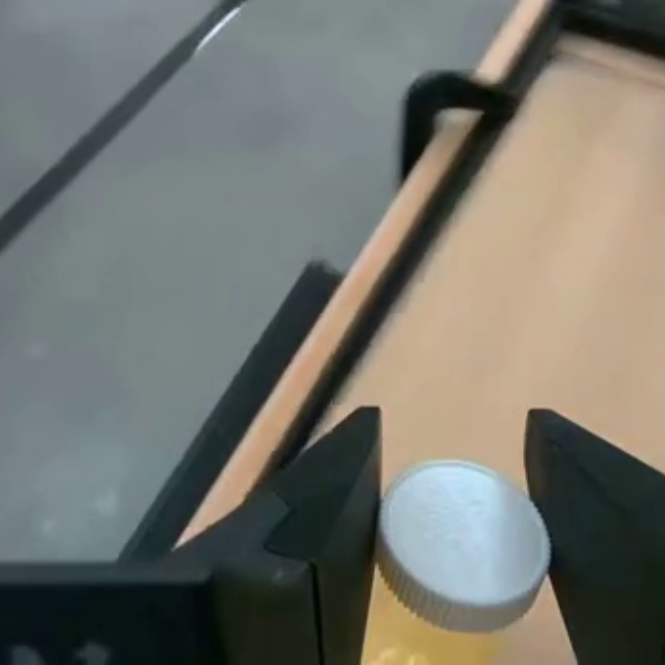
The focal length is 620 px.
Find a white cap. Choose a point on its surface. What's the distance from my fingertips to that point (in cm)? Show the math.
Where the fingertips would meet: at (456, 435), depth ≈ 11.0 cm
White cap: at (463, 543), depth ≈ 8.7 cm
Ahead = object depth - fingertip depth = 8.7 - 11.0 = -2.3 cm
Right of the fingertips ≈ -0.1 cm
Down from the fingertips ≈ 1.1 cm
Distance = √(ahead² + right² + down²) = √((-2.3)² + (-0.1)² + 1.1²) = 2.6 cm
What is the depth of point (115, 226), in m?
1.44
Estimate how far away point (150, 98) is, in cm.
165.4
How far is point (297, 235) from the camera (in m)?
1.43
